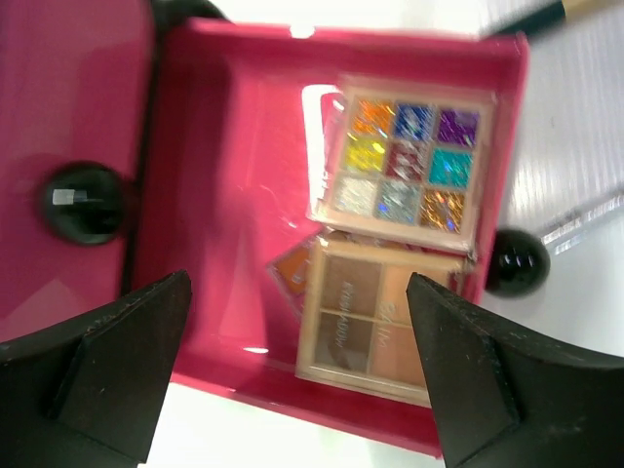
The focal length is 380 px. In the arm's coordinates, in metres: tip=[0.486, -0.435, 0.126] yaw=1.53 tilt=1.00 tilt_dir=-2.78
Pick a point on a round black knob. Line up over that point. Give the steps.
Round black knob: pixel (521, 258)
Where the gripper would land: (340, 274)
Error right in the image: about 0.075 m
Error up in the image: about 0.008 m
Image right, in the arm's axes = (cos(yaw), sin(yaw)) = (cos(1.53), sin(1.53)) = (0.041, 0.999)
Image up, in the arm's axes = (-sin(yaw), cos(yaw)) = (-0.999, 0.041)
Move = error right * image right + error up * image up = 0.075 * (0.041, 0.999) + 0.008 * (-0.999, 0.041) = (-0.005, 0.075) m
New position = tip + move = (0.486, -0.435) + (-0.005, 0.075) = (0.481, -0.360) m
Distance to move = sqrt((-0.005)^2 + 0.075^2) = 0.075 m
Already lined up (within 0.02 m)? 0.075 >= 0.02, so no
